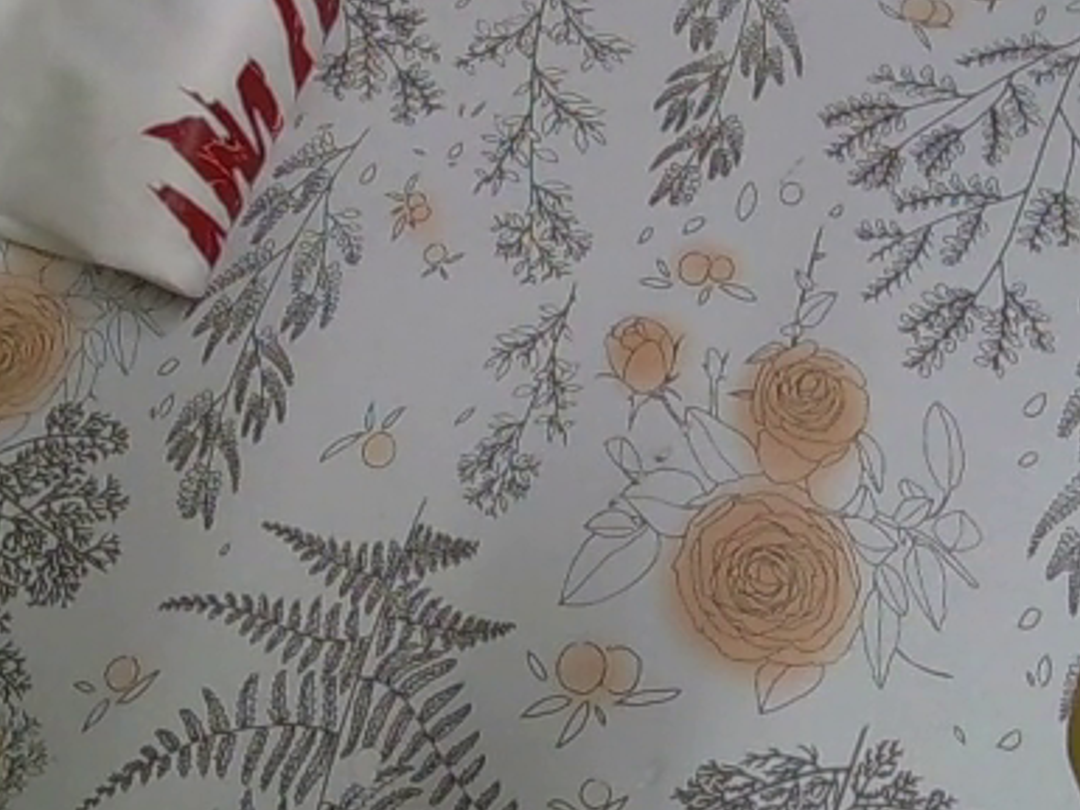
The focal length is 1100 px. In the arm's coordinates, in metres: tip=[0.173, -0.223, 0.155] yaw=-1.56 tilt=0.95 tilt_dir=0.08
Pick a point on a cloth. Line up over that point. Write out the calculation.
Cloth: pixel (37, 12)
Where the gripper would land: (597, 798)
Offset right in the image ≈ -0.139 m
Offset up in the image ≈ 0.192 m
Image right, in the arm's axes = (cos(yaw), sin(yaw)) = (cos(-1.56), sin(-1.56)) = (0.011, -1.000)
Image up, in the arm's axes = (-sin(yaw), cos(yaw)) = (1.000, 0.011)
Move = offset right * image right + offset up * image up = -0.139 * (0.011, -1.000) + 0.192 * (1.000, 0.011) = (0.190, 0.141) m
New position = tip + move = (0.173, -0.223) + (0.190, 0.141) = (0.363, -0.082) m
Length of the move = sqrt(0.190^2 + 0.141^2) = 0.237 m
Already lined up (within 0.02 m)? 0.237 >= 0.02, so no
